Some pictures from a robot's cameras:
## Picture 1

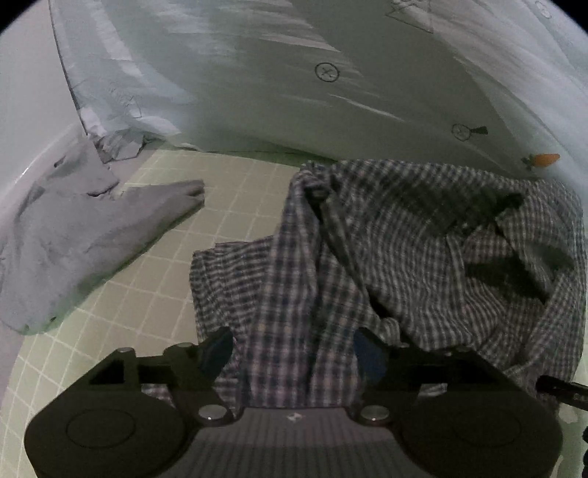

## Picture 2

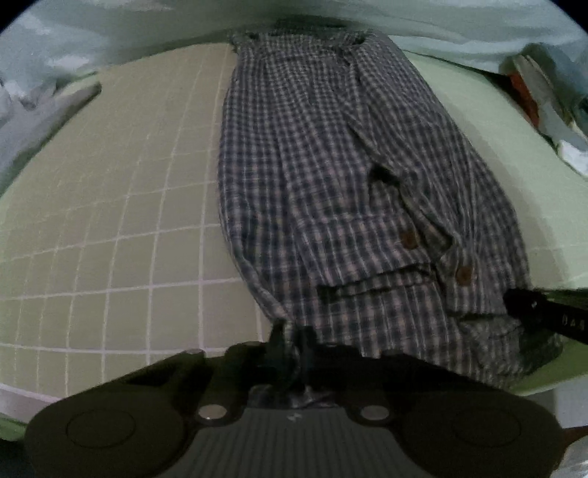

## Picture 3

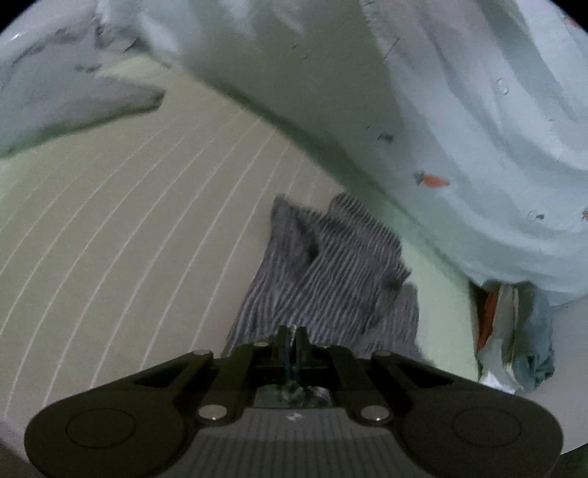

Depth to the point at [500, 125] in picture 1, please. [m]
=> roughly 0.243 metres
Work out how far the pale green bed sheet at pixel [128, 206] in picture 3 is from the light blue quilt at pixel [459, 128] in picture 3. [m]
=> roughly 0.491 metres
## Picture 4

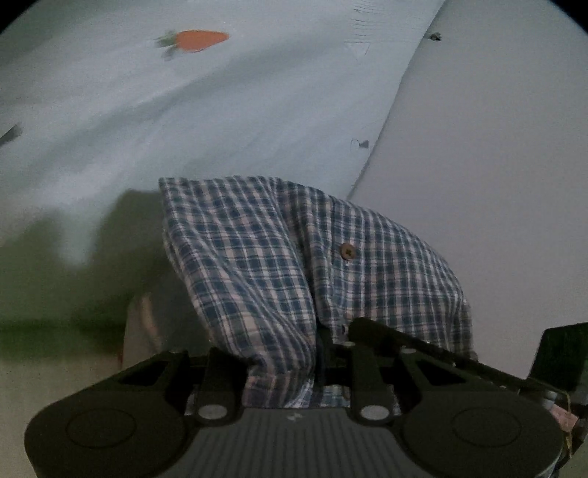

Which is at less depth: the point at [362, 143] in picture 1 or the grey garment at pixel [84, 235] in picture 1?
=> the grey garment at pixel [84, 235] in picture 1
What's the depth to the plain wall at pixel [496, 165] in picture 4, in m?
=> roughly 0.324 metres
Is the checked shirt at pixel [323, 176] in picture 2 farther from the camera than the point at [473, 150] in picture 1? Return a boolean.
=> false
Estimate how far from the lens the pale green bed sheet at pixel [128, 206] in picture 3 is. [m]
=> roughly 0.274 metres
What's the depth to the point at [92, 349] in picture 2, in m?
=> roughly 0.147 metres
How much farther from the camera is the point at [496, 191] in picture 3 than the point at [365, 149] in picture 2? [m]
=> 0.191 metres
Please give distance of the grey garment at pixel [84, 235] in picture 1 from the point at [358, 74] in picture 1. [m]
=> roughly 0.407 metres
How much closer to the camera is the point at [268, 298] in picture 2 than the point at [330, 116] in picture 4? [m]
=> 0.187 metres
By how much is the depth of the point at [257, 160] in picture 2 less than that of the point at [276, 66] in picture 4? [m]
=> 0.035 metres
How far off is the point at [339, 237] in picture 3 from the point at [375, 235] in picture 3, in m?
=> roughly 0.115 metres
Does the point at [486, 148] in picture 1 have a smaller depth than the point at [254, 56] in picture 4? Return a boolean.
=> false
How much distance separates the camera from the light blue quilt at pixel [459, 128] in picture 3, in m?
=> roughly 0.344 metres
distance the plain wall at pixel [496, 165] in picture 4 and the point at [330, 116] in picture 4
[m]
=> roughly 0.274 metres
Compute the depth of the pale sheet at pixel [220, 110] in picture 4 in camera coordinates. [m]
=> roughly 0.252 metres
